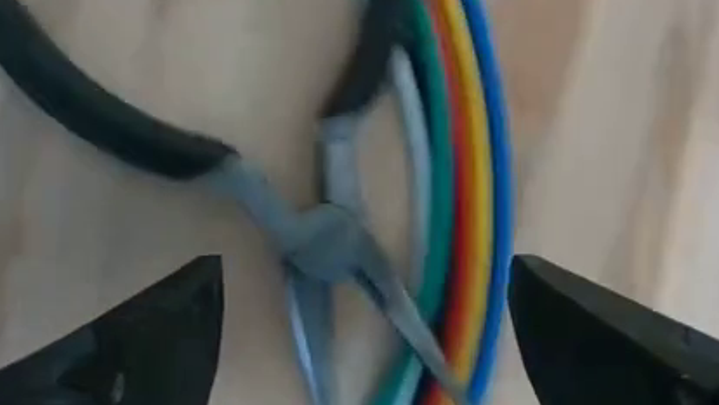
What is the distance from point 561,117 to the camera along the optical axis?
0.158m

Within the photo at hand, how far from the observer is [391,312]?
0.450 ft

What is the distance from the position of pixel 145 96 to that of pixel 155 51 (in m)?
0.010

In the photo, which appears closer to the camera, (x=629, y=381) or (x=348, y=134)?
(x=629, y=381)

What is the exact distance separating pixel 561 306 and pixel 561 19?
0.322 ft

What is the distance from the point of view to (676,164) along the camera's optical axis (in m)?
0.173

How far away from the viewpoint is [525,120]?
154mm

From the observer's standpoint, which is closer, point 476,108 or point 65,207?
point 65,207

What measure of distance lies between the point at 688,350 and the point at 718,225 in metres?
0.129

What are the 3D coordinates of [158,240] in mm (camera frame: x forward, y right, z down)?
(122, -44, 8)

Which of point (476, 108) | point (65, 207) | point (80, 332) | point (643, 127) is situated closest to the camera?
point (80, 332)

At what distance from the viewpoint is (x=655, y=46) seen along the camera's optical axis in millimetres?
169

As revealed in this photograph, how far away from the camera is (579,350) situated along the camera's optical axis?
0.085 meters

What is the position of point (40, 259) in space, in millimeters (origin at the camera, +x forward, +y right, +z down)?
(114, -67, 12)

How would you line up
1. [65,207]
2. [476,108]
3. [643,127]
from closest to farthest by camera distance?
[65,207], [476,108], [643,127]

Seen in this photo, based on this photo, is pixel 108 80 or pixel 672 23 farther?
pixel 672 23

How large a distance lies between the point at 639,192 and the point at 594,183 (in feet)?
0.054

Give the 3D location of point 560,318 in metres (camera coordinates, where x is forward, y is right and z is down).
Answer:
(0.090, 0.031, 0.018)

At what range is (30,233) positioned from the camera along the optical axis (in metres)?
0.113

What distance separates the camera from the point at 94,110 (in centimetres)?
11.1

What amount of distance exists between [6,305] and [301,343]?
0.064 meters

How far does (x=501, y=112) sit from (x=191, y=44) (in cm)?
7.8

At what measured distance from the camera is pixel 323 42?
0.440 feet
